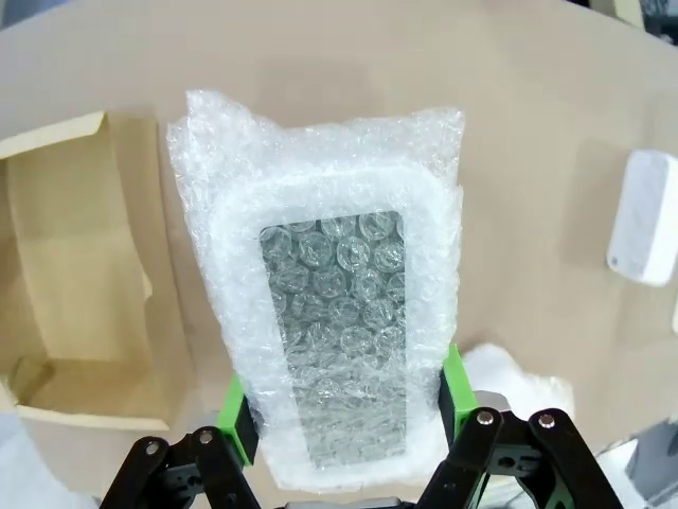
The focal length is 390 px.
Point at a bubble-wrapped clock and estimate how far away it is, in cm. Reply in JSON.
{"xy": [325, 227], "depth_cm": 10.1}
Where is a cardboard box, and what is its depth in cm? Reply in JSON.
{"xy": [95, 352], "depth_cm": 33.4}
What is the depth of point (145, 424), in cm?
26.3
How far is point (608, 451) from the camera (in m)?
0.645
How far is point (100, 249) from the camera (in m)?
0.308
